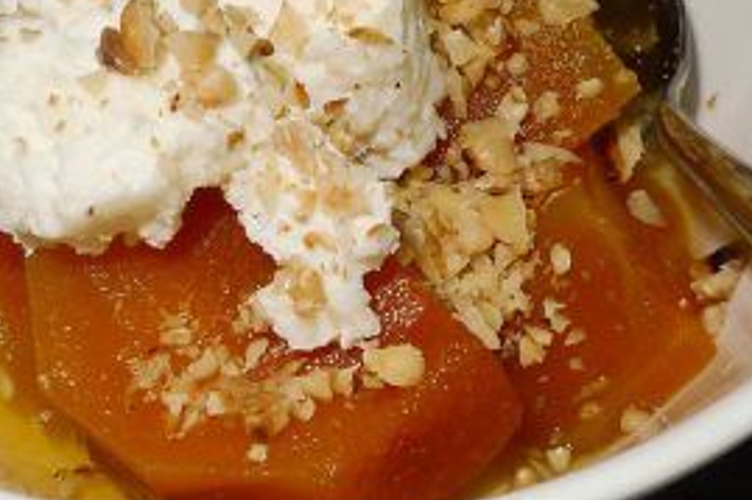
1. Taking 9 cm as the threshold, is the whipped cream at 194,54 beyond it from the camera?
Yep
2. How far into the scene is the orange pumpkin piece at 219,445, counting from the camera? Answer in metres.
Seen from the camera, the orange pumpkin piece at 219,445 lies at a depth of 0.216 m.
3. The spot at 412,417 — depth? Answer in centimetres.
The range from the camera to the spot at 412,417 is 21.6 cm.
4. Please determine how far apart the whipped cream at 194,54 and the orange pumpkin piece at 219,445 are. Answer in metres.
The vector from the whipped cream at 194,54 to the orange pumpkin piece at 219,445 has a length of 0.042 m.
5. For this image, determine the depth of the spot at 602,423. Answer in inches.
The spot at 602,423 sits 9.4 in from the camera.
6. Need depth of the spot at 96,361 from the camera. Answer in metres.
From the viewpoint of this photo, the spot at 96,361 is 0.225 m away.
